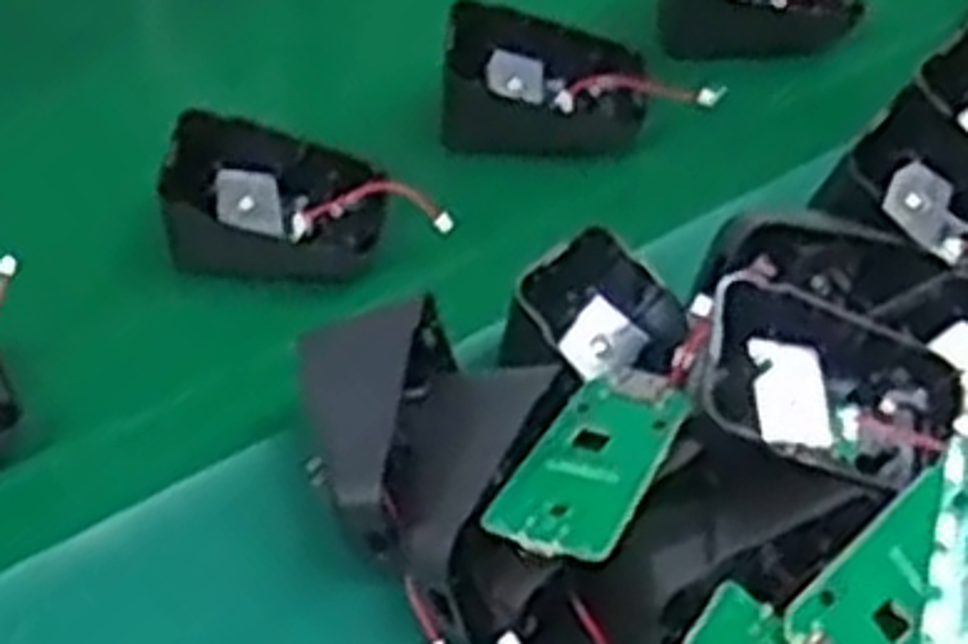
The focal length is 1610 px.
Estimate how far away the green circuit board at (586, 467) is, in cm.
39.2
